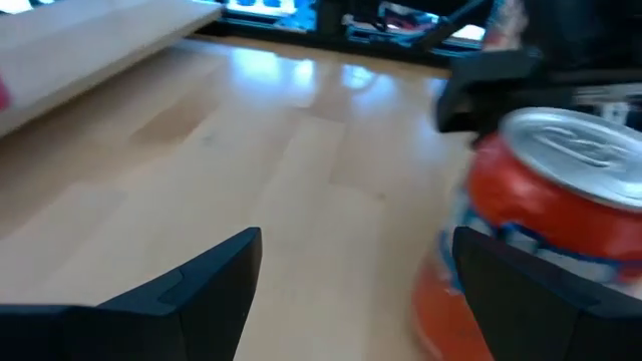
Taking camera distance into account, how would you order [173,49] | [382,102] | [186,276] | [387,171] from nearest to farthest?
1. [186,276]
2. [387,171]
3. [382,102]
4. [173,49]

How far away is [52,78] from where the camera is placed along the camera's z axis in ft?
0.898

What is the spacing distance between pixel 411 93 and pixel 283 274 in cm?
30.0

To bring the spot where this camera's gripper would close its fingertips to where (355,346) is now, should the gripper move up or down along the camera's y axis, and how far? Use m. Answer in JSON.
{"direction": "down", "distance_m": 0.067}

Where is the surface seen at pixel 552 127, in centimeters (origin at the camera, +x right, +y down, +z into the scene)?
(8.5, -2.1, 11.9)

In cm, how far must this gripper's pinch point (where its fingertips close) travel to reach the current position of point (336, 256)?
10.8

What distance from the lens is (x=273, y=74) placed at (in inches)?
16.49

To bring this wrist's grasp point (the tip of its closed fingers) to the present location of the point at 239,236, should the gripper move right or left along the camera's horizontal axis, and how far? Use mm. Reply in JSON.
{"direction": "left", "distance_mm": 35}

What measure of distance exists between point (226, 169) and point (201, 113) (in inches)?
3.89

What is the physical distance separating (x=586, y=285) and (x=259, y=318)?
0.153 m

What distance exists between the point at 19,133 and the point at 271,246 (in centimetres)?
26.0

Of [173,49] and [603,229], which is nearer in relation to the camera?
[603,229]

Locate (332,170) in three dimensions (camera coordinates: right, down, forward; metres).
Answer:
(0.007, -0.011, 0.280)

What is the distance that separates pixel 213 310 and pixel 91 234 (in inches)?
7.48

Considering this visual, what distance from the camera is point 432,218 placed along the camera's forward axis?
0.246 metres

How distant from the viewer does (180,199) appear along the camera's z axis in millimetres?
242

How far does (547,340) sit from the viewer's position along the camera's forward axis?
0.218 feet

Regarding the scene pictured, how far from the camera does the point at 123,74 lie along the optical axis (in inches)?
15.22

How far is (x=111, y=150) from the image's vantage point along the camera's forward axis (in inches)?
10.93

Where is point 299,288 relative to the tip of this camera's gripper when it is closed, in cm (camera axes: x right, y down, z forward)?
(-2.5, 4.3, 8.4)

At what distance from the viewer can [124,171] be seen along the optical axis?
0.259 m

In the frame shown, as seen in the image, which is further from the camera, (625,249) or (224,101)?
(224,101)

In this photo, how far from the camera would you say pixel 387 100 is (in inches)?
15.27

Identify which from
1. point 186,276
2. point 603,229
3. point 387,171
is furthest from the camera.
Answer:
point 387,171

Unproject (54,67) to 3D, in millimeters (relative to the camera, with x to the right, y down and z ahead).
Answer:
(-243, -105, 290)

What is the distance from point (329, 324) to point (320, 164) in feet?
0.467

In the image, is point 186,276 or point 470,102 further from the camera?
point 470,102
